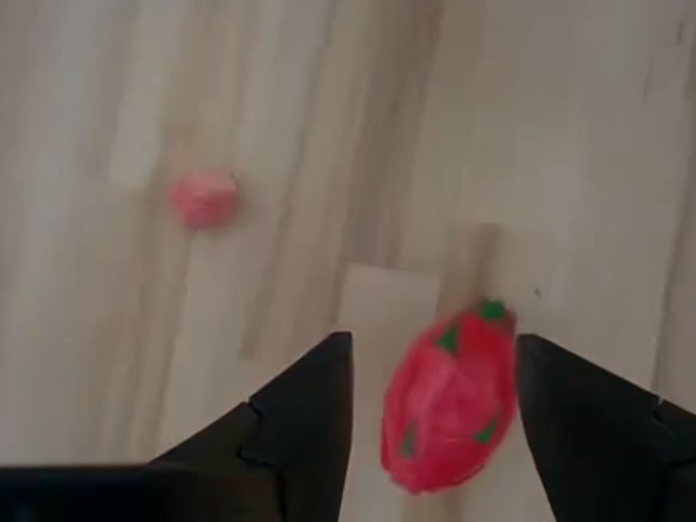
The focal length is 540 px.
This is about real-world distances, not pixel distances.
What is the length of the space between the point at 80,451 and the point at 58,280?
0.079m

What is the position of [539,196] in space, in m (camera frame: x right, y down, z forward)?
(0.082, -0.027, 0.223)

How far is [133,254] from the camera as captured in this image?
252mm

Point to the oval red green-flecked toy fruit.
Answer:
(444, 401)

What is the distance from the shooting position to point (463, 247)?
0.746ft

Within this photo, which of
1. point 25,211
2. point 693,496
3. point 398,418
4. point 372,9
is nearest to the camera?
point 693,496

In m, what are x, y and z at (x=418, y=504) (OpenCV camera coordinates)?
(0.030, 0.103, 0.224)

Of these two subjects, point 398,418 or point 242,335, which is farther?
point 242,335

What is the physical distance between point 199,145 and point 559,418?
210mm

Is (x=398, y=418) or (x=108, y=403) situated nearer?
(x=398, y=418)

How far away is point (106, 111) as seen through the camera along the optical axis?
0.259 m

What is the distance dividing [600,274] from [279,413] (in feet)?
0.612

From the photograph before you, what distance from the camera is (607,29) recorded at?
0.731 ft

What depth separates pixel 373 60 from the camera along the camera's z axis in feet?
0.784

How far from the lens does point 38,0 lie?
268 mm

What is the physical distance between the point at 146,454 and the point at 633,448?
23.0 centimetres

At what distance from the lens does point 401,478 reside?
193mm

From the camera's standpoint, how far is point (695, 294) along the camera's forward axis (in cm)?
21.0
